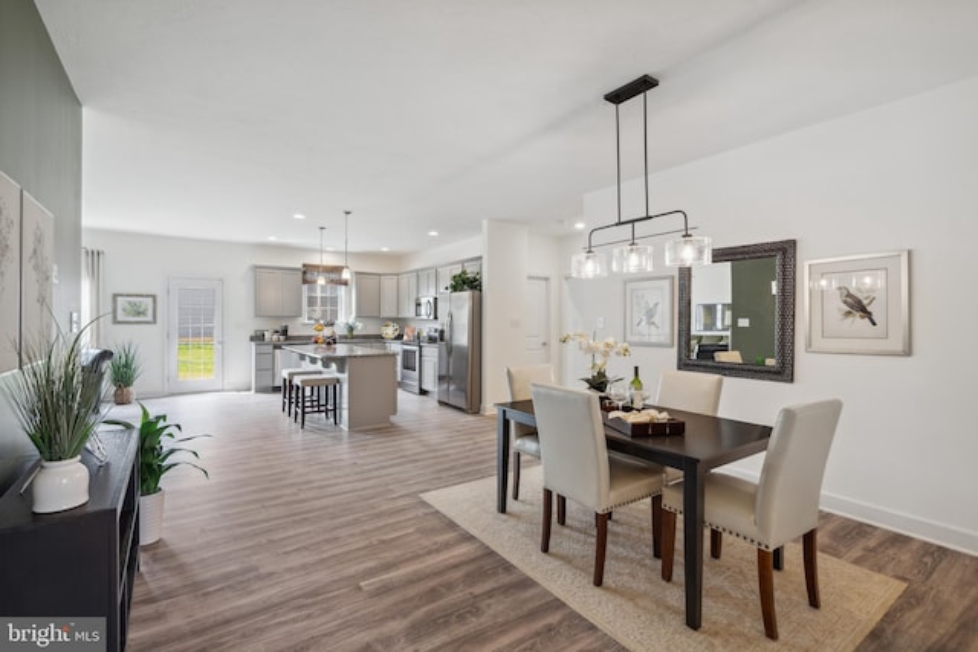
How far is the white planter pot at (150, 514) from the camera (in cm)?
269.7
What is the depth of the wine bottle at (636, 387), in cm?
279.6
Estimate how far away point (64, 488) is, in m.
1.371
